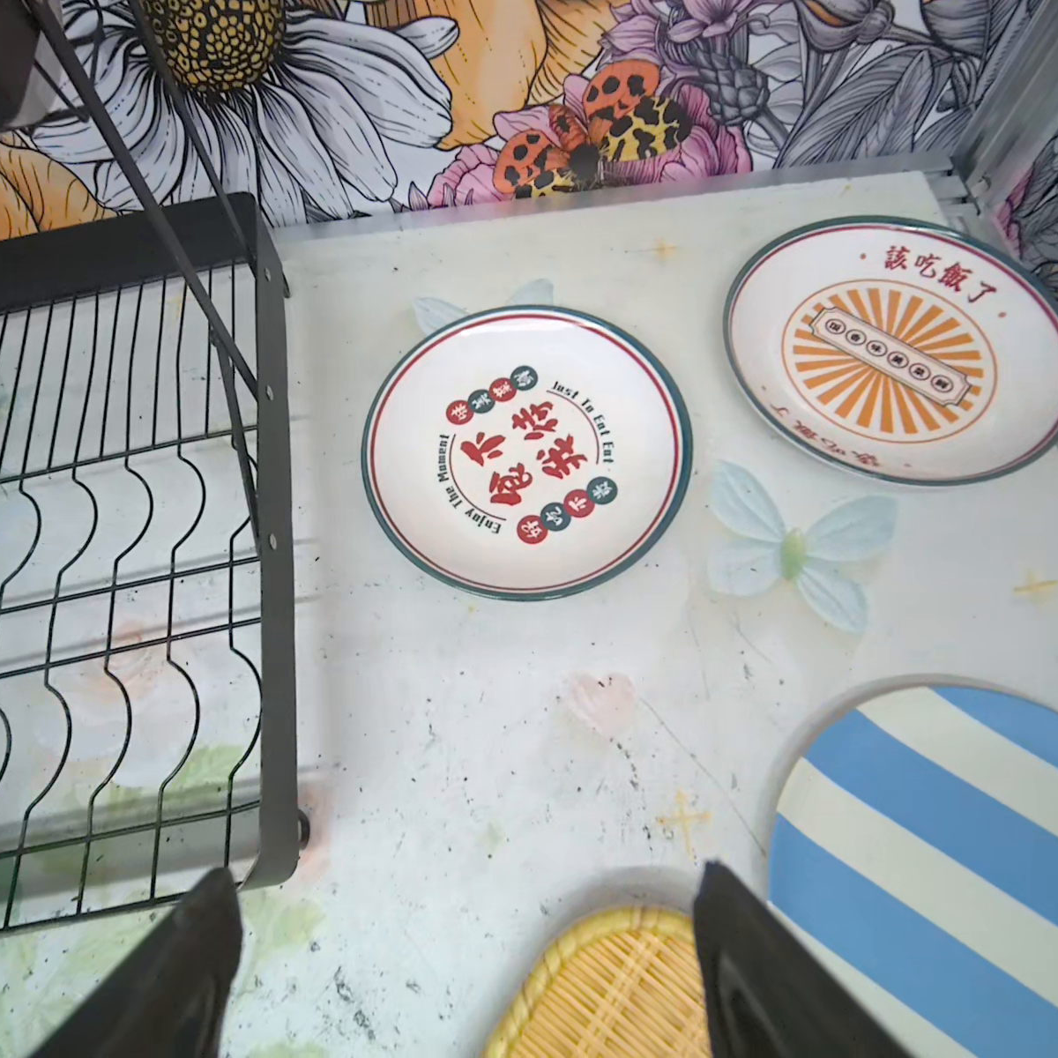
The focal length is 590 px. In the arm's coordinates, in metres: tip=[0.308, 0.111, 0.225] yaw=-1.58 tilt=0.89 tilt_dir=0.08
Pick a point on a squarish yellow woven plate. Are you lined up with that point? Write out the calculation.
Squarish yellow woven plate: pixel (614, 994)
Going straight down, the gripper lands at: (510, 862)
Error right in the picture ≈ 0.043 m
Error up in the picture ≈ -0.047 m
Picture right, in the arm's axes = (cos(yaw), sin(yaw)) = (cos(-1.58), sin(-1.58)) = (-0.009, -1.000)
Picture up, in the arm's axes = (-sin(yaw), cos(yaw)) = (1.000, -0.009)
Move = error right × picture right + error up × picture up = 0.043 × (-0.009, -1.000) + (-0.047) × (1.000, -0.009) = (-0.047, -0.043) m
New position = tip + move = (0.308, 0.111) + (-0.047, -0.043) = (0.261, 0.068) m
Distance to move = √((-0.047)² + (-0.043)²) = 0.064 m
Lined up (within 0.02 m)? 0.064 ≥ 0.02, so no
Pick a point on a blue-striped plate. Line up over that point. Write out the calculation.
Blue-striped plate: pixel (1008, 887)
Going straight down, the gripper lands at: (510, 862)
Error right in the picture ≈ 0.225 m
Error up in the picture ≈ -0.011 m
Picture right, in the arm's axes = (cos(yaw), sin(yaw)) = (cos(-1.58), sin(-1.58)) = (-0.009, -1.000)
Picture up, in the arm's axes = (-sin(yaw), cos(yaw)) = (1.000, -0.009)
Move = error right × picture right + error up × picture up = 0.225 × (-0.009, -1.000) + (-0.011) × (1.000, -0.009) = (-0.013, -0.225) m
New position = tip + move = (0.308, 0.111) + (-0.013, -0.225) = (0.295, -0.114) m
Distance to move = √((-0.013)² + (-0.225)²) = 0.225 m
Already lined up (within 0.02 m)? 0.225 ≥ 0.02, so no
